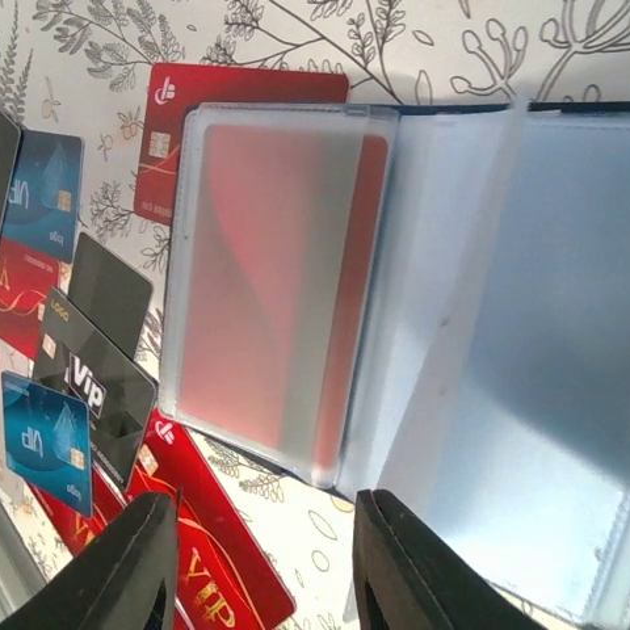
Alignment to the blue card at (40, 217), two components please: lateral and vertical.
Options: right by 109 mm, up by 3 mm | left by 109 mm, up by 3 mm
Answer: left by 109 mm, up by 3 mm
The black VIP card at (109, 288) is on the left or the right of the end effector?
Options: left | right
Answer: left
Sideways distance, fingertips to the red card at (187, 84)?
Options: right by 30 mm | left by 30 mm
Answer: left by 30 mm
Depth reading at the blue card at (40, 217)?
Options: 164 mm | 413 mm | 103 mm | 260 mm
Answer: 260 mm
Going 73 mm along the direction the fingers point: short of the black VIP card at (109, 288) still?
Options: Yes | No
Answer: Yes
